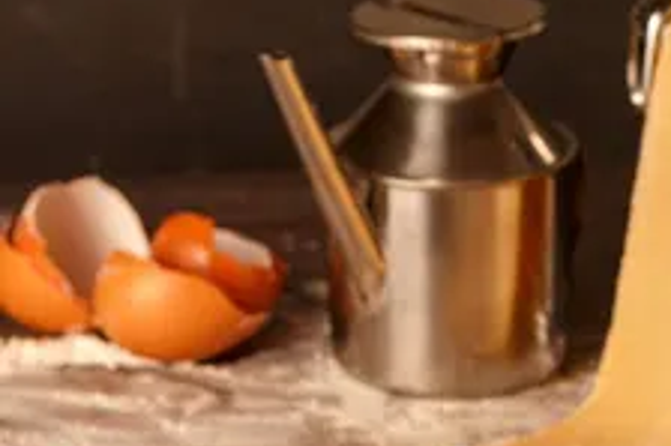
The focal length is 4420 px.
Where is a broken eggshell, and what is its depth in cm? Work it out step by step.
Location: (169, 312)
Endpoints: (97, 291), (259, 330)
Apparent size = √((259 − 97)² + (330 − 291)²) = 167 px
Physical size ≈ 5.1 cm
Depth = focal length × physical size ÷ apparent size = 4420 × 5.1 ÷ 167 = 135.0 cm
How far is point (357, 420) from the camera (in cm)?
134.4
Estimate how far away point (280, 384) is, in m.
1.369
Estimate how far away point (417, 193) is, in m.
1.327
